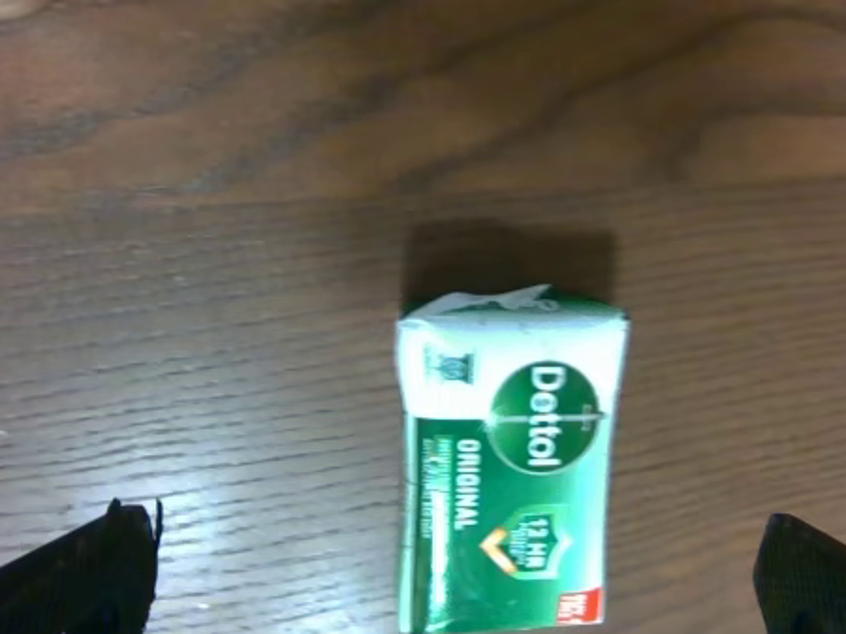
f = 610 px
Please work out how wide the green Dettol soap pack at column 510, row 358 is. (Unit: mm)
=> approximately 50 mm
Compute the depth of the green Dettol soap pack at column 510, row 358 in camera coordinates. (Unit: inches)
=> approximately 5.6 in
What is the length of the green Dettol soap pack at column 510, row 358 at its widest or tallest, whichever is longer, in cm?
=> approximately 8.7 cm
